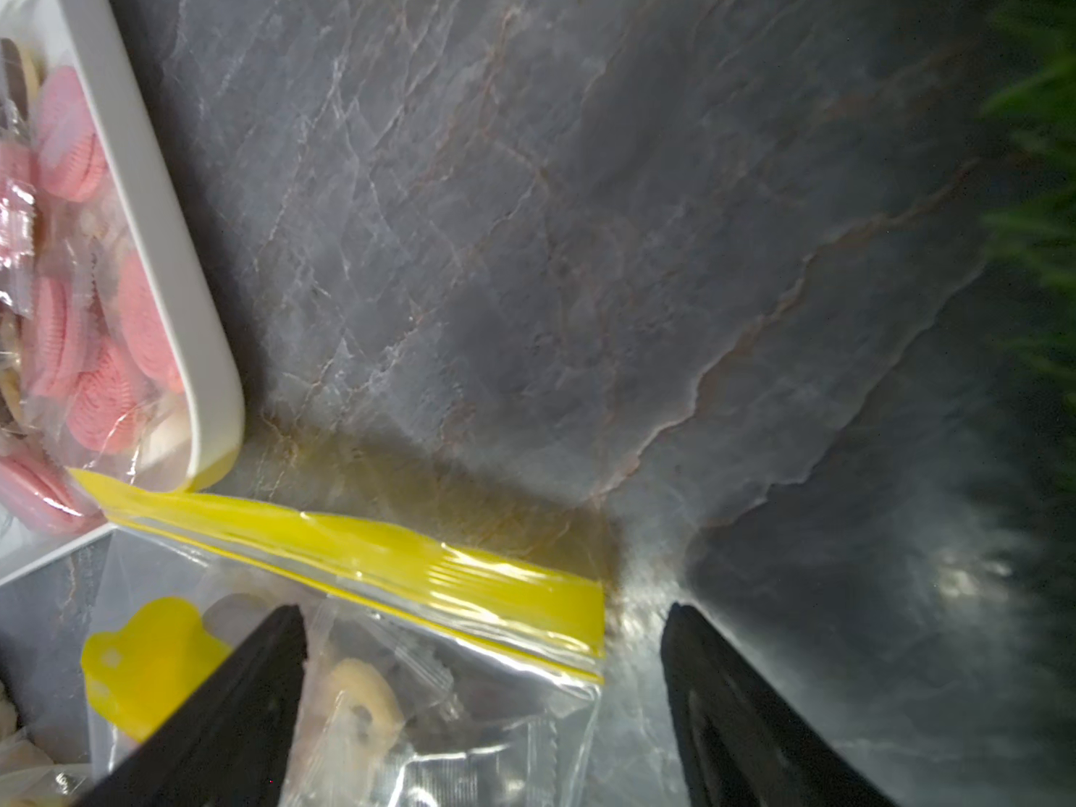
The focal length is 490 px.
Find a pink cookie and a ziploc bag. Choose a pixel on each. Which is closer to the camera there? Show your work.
Pink cookie: at (145, 334), depth ≈ 16.9 cm
Ziploc bag: at (454, 639), depth ≈ 12.5 cm
Compare the depths: 12.5 < 16.9
Closer: ziploc bag
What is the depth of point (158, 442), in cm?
19.0
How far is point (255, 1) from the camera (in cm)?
14.1
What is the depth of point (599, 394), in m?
0.11
